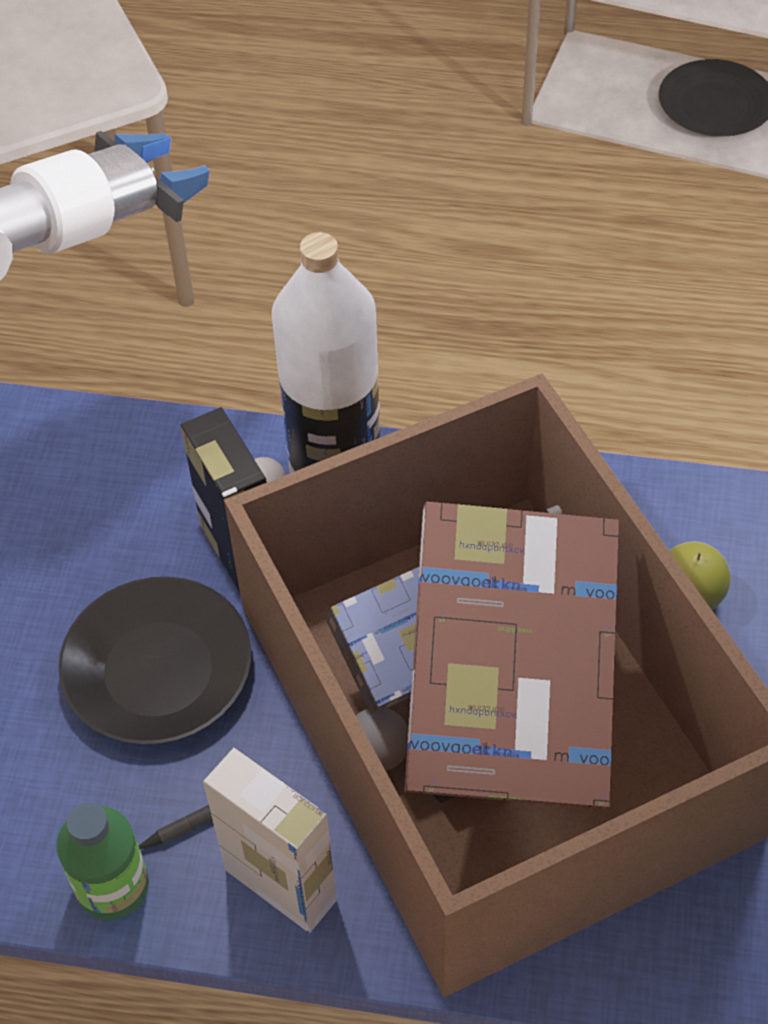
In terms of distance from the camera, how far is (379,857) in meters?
1.318

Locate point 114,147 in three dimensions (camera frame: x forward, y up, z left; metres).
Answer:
(1.275, 0.282, 0.209)

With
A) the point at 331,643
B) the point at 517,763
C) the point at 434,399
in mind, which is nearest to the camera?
the point at 517,763

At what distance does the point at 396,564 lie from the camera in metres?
1.518

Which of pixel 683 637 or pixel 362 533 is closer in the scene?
pixel 683 637

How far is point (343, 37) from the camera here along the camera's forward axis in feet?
10.715

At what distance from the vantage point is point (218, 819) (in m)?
1.260

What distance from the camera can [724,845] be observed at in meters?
1.319

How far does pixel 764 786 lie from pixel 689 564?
0.829 ft

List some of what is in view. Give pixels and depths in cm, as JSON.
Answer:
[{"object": "bottle", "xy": [326, 357], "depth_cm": 137.3}, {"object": "book", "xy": [513, 656], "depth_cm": 128.4}]

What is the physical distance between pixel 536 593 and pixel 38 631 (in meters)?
0.474

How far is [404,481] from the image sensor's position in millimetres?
1439

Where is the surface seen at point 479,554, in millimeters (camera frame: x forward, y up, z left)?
(1303, -34, -76)

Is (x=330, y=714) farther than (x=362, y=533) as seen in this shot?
No

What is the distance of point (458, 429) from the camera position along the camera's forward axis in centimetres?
141.6

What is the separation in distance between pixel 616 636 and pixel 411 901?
338 millimetres

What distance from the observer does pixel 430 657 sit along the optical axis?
1278 mm

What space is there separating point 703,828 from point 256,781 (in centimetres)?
34.5
